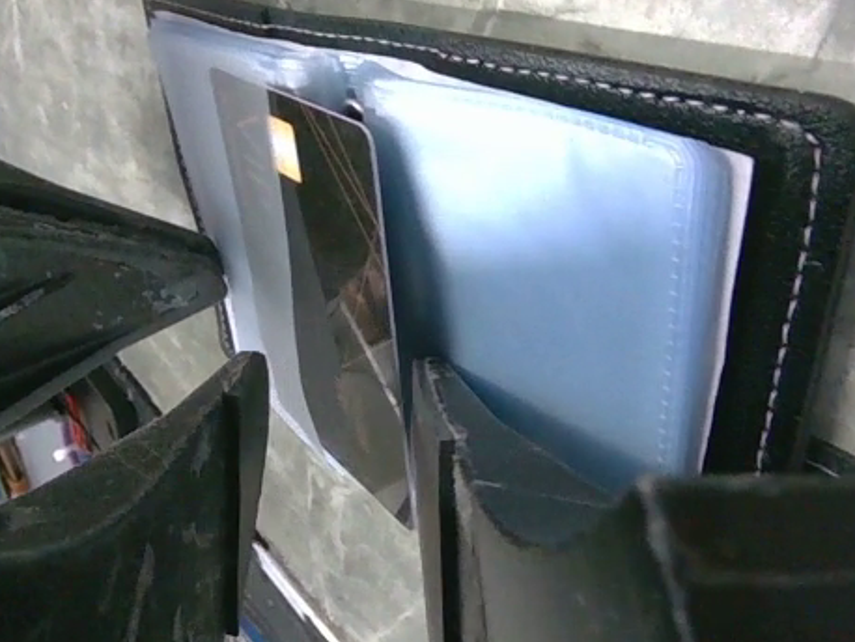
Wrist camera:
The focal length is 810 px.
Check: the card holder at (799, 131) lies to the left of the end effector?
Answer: nope
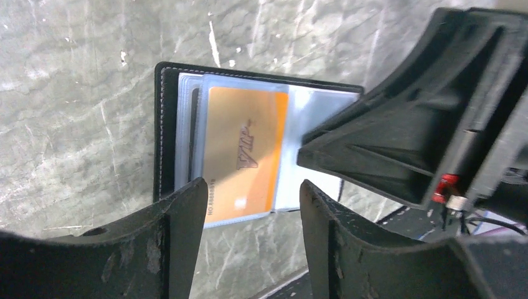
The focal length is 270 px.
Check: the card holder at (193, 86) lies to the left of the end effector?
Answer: yep
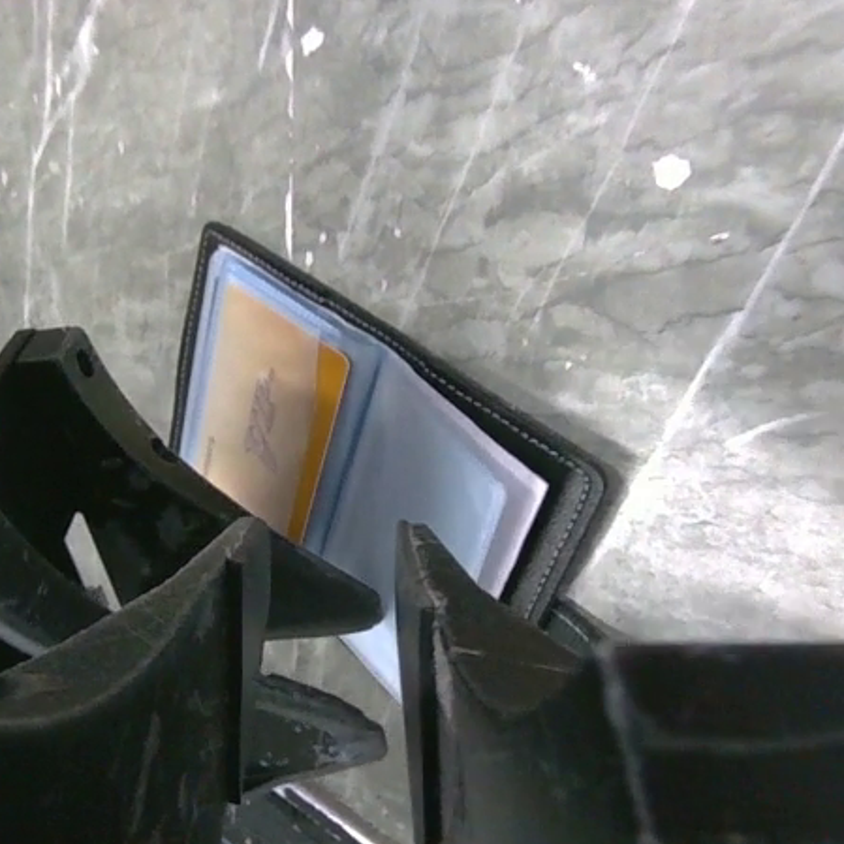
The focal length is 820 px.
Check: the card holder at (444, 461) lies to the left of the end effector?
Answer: nope
